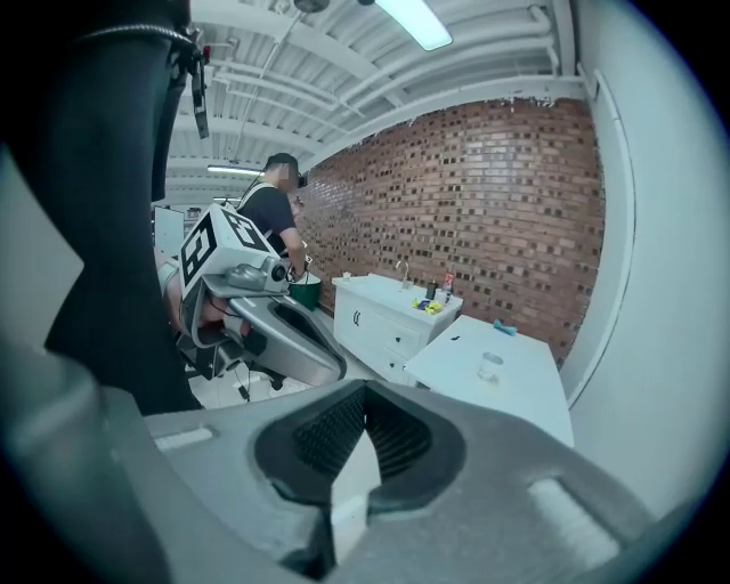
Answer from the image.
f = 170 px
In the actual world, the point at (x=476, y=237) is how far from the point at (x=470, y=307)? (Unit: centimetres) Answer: 51.4
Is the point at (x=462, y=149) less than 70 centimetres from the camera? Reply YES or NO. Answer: NO.
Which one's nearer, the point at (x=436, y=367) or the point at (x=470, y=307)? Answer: point at (x=436, y=367)
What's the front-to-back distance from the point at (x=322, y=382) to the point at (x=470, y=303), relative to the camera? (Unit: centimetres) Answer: 105.9
